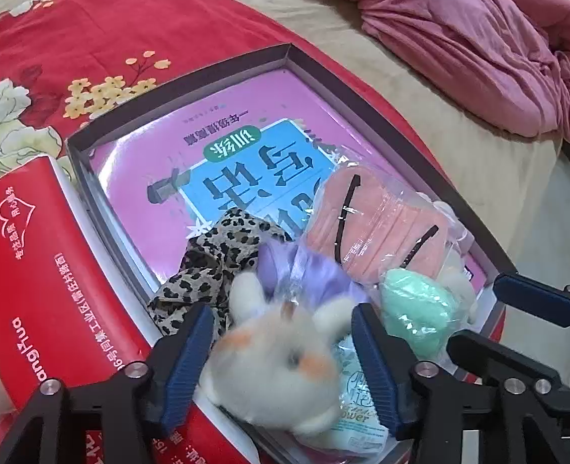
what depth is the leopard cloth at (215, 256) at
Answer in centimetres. 16.6
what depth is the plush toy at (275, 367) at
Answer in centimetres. 9.4
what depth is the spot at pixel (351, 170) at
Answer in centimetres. 19.4
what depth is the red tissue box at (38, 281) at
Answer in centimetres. 9.5
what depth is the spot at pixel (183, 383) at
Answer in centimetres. 8.1
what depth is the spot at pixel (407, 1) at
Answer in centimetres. 30.1
